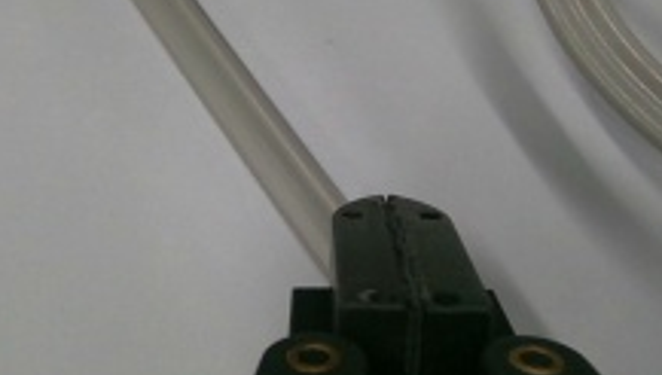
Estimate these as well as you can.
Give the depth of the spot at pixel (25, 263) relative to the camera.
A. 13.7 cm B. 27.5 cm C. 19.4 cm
A
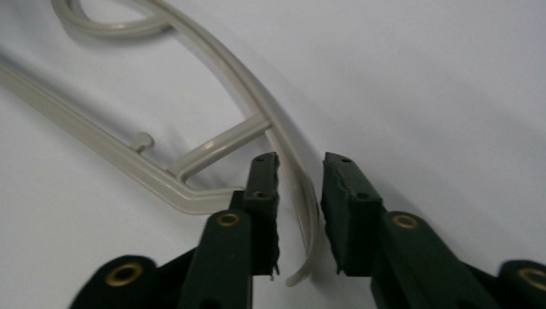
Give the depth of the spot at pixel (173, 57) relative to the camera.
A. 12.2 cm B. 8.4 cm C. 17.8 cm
C
